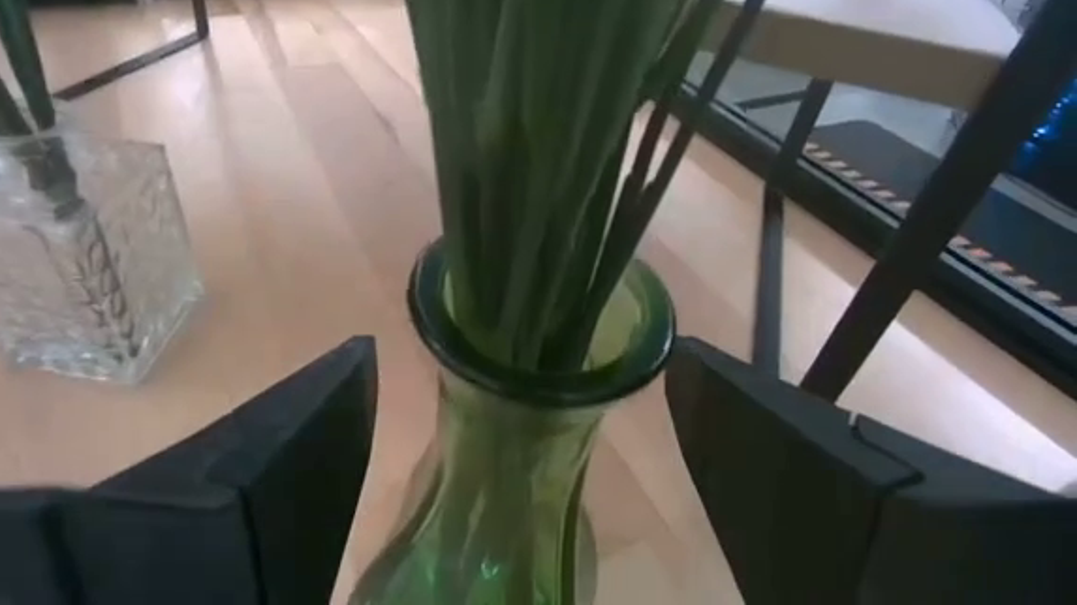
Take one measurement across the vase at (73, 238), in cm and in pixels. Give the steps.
True span ~ 8.6 cm
Edges: (3, 137), (156, 356)
Apparent span = sqrt((156 - 3)**2 + (356 - 137)**2) = 267 px
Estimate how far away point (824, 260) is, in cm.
30.9
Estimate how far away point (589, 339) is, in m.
0.078
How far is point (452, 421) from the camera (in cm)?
9.3
